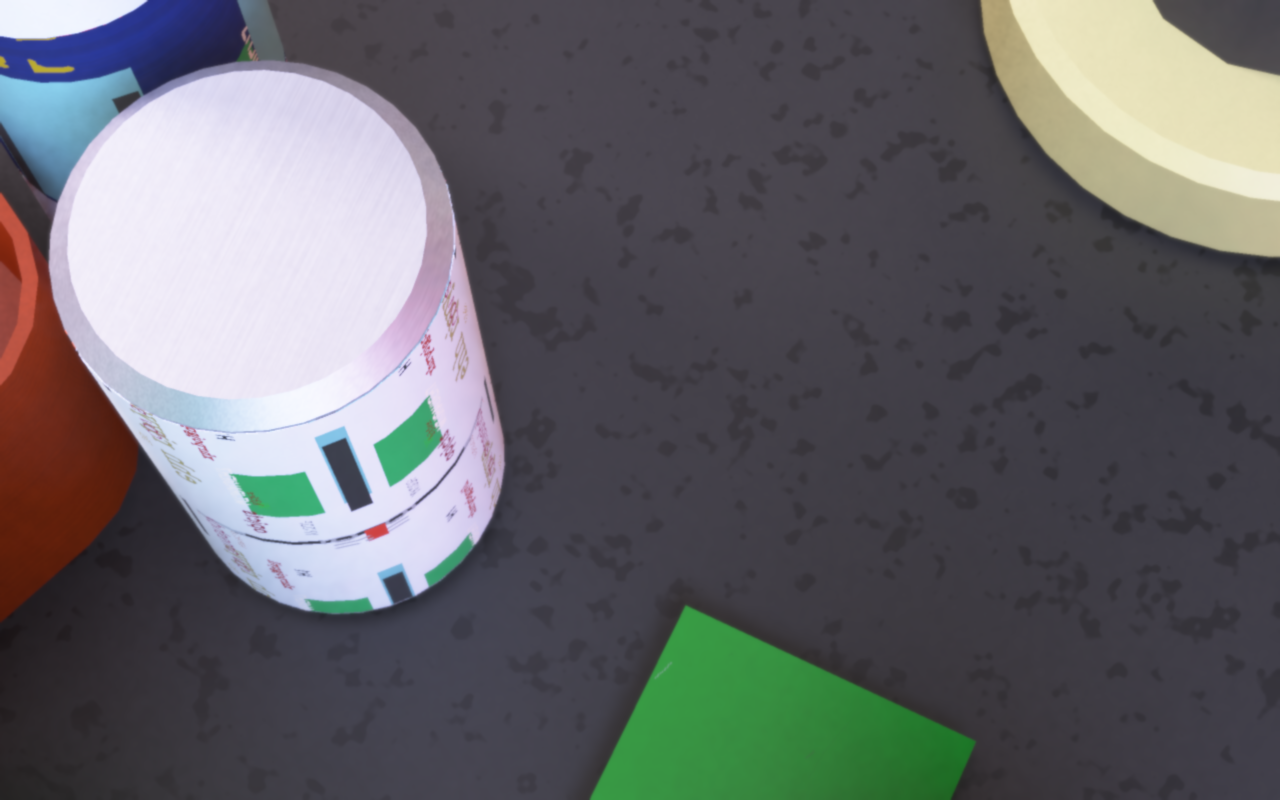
### Is it the case that the surface at 454,545 lies farther from the camera than the can seen at 287,328? (yes/no)
yes

### What is the depth value of the surface at 930,109, in m? Roughly is fine. Reply in plain English.
Roughly 0.51 metres.

### What distance is the surface at 725,709 from the camera at, in m? Roughly is fine. Reply in plain English.
I'd say 0.45 metres.

